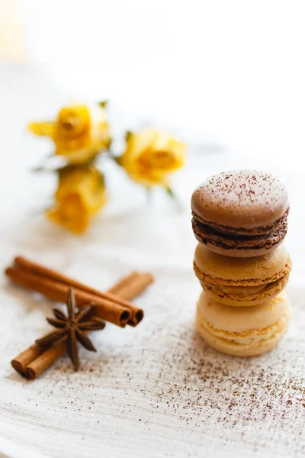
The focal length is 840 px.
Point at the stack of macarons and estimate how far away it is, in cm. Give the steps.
Location: (242, 262)
Opposite edges: (239, 170), (245, 355)
Apparent size = √((245 - 239)² + (355 - 170)²) = 185 px
Actual size ≈ 7.5 cm
Depth = focal length × actual size / apparent size = 840 × 7.5 / 185 = 34.1 cm
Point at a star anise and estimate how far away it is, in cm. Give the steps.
Location: (72, 328)
Opposite edges: (72, 288), (75, 369)
Apparent size = √((75 - 72)² + (369 - 288)²) = 81 px
Actual size ≈ 3.6 cm
Depth = focal length × actual size / apparent size = 840 × 3.6 / 81 = 37.3 cm
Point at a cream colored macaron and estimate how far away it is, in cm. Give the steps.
Location: (242, 275)
Opposite edges: (196, 275), (288, 276)
Apparent size = √((288 - 196)² + (276 - 275)²) = 92 px
Actual size ≈ 3.8 cm
Depth = focal length × actual size / apparent size = 840 × 3.8 / 92 = 34.7 cm
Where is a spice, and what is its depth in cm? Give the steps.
Location: (51, 354)
Opposite edges: (19, 372), (149, 273)
Apparent size = √((149 - 19)² + (372 - 273)²) = 163 px
Actual size ≈ 7.1 cm
Depth = focal length × actual size / apparent size = 840 × 7.1 / 163 = 36.6 cm
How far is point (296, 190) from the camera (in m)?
0.477
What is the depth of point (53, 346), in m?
0.371
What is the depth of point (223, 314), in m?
0.357
